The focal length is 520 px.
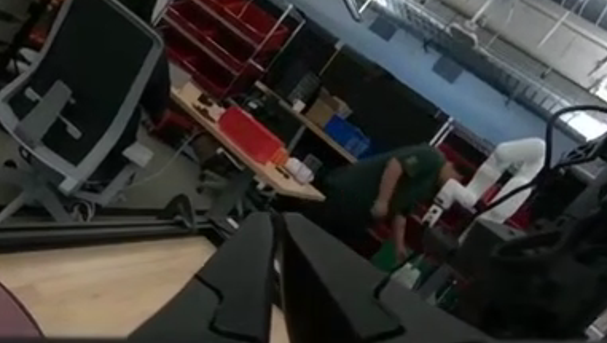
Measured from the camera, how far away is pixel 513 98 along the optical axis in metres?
4.485

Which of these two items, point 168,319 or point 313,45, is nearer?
point 168,319

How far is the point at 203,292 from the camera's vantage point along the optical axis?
0.069m

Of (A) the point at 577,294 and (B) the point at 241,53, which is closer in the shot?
(A) the point at 577,294

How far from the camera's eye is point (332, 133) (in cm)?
424.5

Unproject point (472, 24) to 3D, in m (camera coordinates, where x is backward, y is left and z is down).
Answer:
(-4.338, -1.347, -1.191)

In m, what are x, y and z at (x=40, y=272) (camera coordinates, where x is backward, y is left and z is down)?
(-0.454, 0.244, 0.094)

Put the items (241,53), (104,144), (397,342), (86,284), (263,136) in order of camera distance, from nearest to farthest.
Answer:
(397,342) < (86,284) < (104,144) < (263,136) < (241,53)

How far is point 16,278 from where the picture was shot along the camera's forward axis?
1.391 feet

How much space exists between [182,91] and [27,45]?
1191 mm

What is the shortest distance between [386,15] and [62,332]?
4.620 metres

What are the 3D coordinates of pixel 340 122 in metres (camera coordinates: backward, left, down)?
(-4.271, -0.281, -0.405)

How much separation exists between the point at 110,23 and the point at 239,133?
2.835 ft

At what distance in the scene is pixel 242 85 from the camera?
4494 mm

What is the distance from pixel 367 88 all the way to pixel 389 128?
0.400m

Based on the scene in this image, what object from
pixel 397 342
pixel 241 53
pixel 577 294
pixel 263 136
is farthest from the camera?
pixel 241 53

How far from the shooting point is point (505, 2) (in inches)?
152.65

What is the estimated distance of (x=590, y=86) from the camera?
395.4cm

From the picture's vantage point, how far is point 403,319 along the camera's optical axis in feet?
0.213

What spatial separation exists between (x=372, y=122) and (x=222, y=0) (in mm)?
1728

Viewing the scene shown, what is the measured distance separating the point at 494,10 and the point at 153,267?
394.0 centimetres

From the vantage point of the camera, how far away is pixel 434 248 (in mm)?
436

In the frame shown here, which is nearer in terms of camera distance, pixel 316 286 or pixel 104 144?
pixel 316 286
